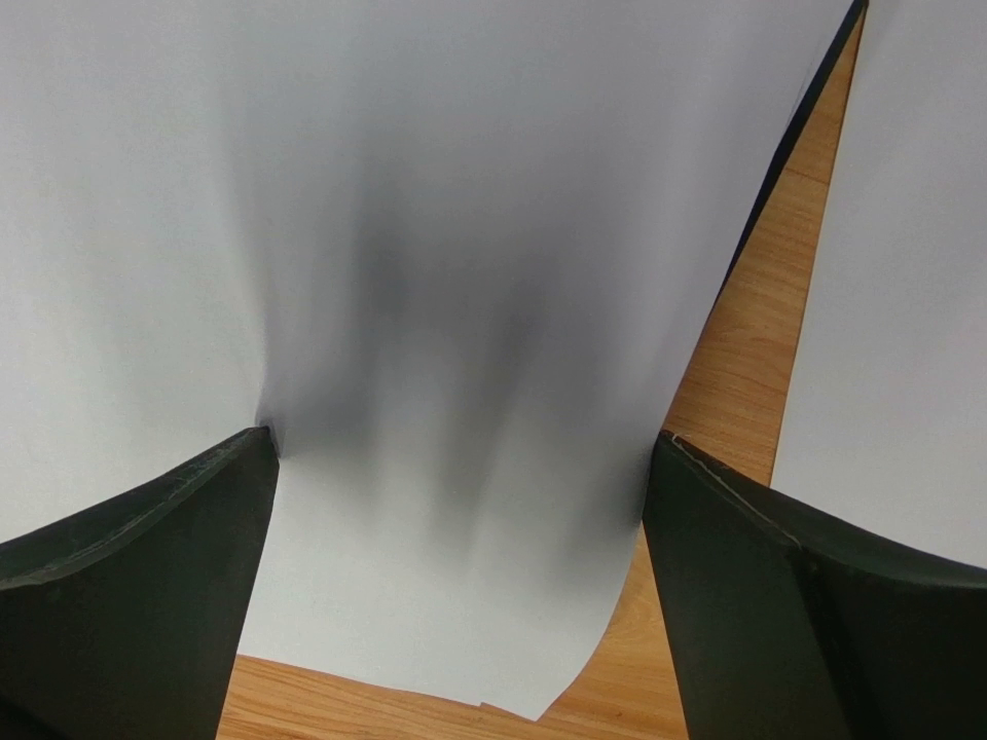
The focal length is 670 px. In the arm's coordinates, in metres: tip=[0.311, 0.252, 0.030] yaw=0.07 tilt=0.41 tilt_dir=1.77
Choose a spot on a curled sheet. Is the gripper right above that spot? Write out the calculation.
Curled sheet: at (349, 222)
Where the gripper would land: (452, 416)
Gap right in the picture ≈ -0.022 m
Gap up in the picture ≈ 0.048 m
Picture right, in the arm's axes = (cos(yaw), sin(yaw)) = (cos(0.07), sin(0.07)) = (0.998, 0.070)
Picture up, in the arm's axes = (-sin(yaw), cos(yaw)) = (-0.070, 0.998)
Move = gap right × picture right + gap up × picture up = -0.022 × (0.998, 0.070) + 0.048 × (-0.070, 0.998) = (-0.025, 0.046) m
New position = tip + move = (0.311, 0.252) + (-0.025, 0.046) = (0.286, 0.298) m
Length of the move = √((-0.025)² + 0.046²) = 0.052 m
Lined up (within 0.02 m)? 0.052 ≥ 0.02, so no
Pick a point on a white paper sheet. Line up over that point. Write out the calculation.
White paper sheet: at (951, 428)
Where the gripper would land: (452, 416)
Gap right in the picture ≈ 0.118 m
Gap up in the picture ≈ -0.002 m
Picture right, in the arm's axes = (cos(yaw), sin(yaw)) = (cos(0.07), sin(0.07)) = (0.998, 0.070)
Picture up, in the arm's axes = (-sin(yaw), cos(yaw)) = (-0.070, 0.998)
Move = gap right × picture right + gap up × picture up = 0.118 × (0.998, 0.070) + (-0.002) × (-0.070, 0.998) = (0.118, 0.006) m
New position = tip + move = (0.311, 0.252) + (0.118, 0.006) = (0.429, 0.258) m
Length of the move = √(0.118² + 0.006²) = 0.118 m
Lined up before moving (within 0.02 m)? 0.118 ≥ 0.02, so no
